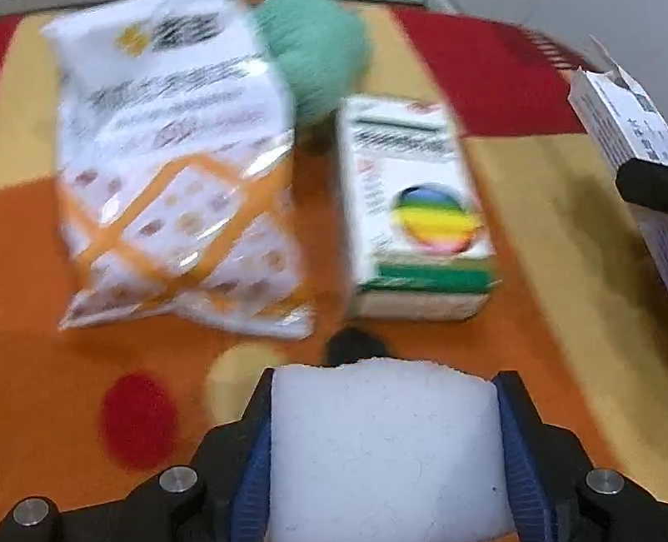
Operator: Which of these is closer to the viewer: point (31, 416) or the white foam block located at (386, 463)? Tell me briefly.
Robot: the white foam block located at (386, 463)
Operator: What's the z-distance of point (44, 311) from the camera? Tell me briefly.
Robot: Depth: 16.7 centimeters.
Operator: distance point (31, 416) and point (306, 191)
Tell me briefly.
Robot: Roughly 14.4 centimeters in a straight line.
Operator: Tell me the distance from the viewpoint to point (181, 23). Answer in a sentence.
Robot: It's about 17.1 centimeters away.
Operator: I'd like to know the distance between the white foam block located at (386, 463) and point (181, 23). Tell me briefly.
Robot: Just about 16.5 centimeters.
